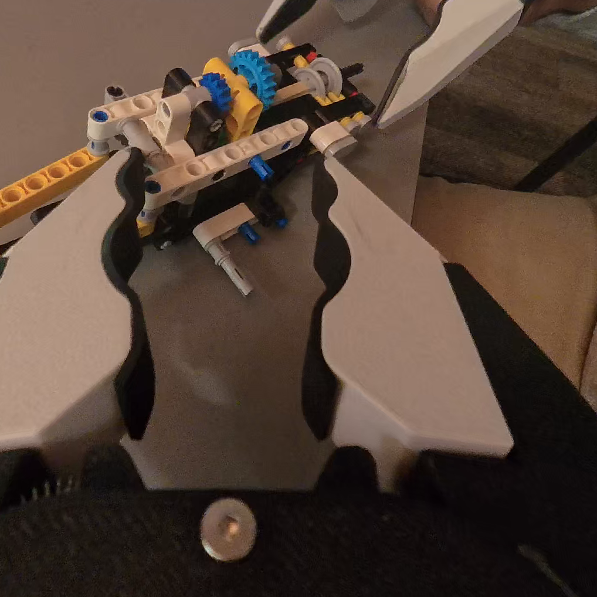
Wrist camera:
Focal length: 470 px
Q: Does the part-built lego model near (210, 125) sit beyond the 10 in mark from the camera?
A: no
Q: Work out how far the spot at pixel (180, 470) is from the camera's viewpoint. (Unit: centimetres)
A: It's about 15.9 cm away.
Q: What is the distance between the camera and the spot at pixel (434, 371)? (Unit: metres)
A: 0.078 m or so.
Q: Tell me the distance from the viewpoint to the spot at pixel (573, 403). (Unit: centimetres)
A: 7.7 cm, roughly.
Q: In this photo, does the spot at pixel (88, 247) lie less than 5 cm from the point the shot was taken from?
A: no
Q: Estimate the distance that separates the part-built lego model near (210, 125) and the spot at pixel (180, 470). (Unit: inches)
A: ~4.3 in
